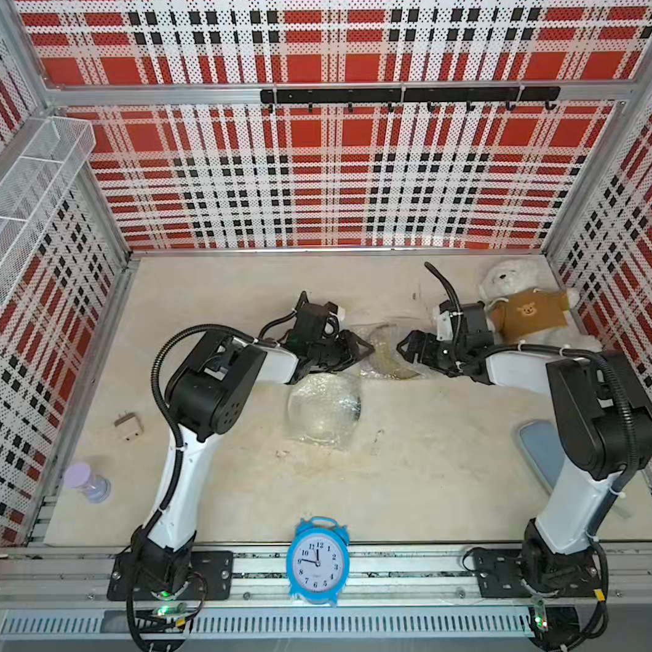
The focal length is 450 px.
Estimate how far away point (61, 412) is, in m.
0.985
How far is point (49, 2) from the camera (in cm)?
79.8
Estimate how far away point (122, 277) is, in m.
1.232
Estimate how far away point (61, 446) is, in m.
0.935
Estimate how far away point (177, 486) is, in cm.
61.4
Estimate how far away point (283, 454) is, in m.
0.883
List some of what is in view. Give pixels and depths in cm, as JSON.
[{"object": "blue alarm clock", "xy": [318, 548], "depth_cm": 75.2}, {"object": "black hook rail", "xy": [510, 96], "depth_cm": 90.3}]
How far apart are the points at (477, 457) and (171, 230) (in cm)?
93.8
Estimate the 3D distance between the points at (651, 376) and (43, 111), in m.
1.331
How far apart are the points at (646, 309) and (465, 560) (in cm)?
61.6
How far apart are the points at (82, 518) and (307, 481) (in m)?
0.410
